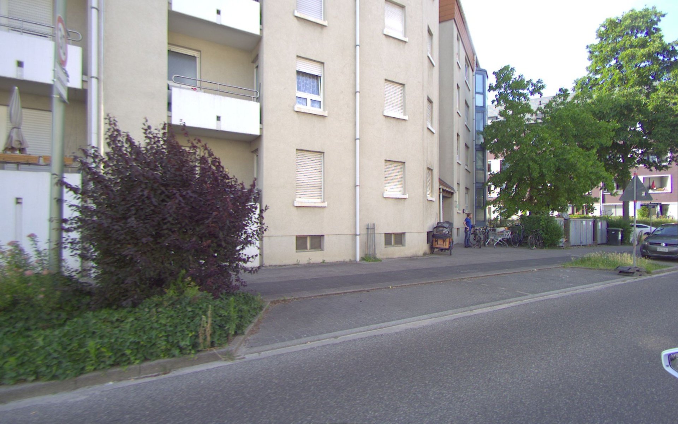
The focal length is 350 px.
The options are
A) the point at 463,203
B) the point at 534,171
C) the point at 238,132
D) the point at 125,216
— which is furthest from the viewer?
the point at 463,203

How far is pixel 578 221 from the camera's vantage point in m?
20.7

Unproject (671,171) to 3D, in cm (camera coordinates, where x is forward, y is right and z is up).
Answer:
(3673, 3486, 432)

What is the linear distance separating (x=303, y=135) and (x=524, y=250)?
1084cm

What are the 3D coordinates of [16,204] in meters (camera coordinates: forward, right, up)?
(7.21, -6.74, 0.21)

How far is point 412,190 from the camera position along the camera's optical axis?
13011 millimetres

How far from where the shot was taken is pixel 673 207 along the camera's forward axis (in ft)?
120

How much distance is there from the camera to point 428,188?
1490 centimetres

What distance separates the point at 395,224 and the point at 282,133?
5.11m

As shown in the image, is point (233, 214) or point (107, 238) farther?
point (233, 214)

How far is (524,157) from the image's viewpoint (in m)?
20.1

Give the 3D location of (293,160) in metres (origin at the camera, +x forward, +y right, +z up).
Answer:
(10.60, -1.48, 1.57)

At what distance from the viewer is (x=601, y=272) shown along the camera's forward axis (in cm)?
989

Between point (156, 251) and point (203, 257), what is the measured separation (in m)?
0.55

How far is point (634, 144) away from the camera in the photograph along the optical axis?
26.9 m

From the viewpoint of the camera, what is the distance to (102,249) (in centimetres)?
432

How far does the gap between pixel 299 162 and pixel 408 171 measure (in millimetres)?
4390

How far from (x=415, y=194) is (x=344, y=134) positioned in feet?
11.7

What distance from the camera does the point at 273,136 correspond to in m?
10.1

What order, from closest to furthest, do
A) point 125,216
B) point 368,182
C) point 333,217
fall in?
point 125,216
point 333,217
point 368,182

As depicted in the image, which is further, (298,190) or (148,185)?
(298,190)

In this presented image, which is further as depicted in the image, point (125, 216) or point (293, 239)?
point (293, 239)

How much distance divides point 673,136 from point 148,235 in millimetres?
31499
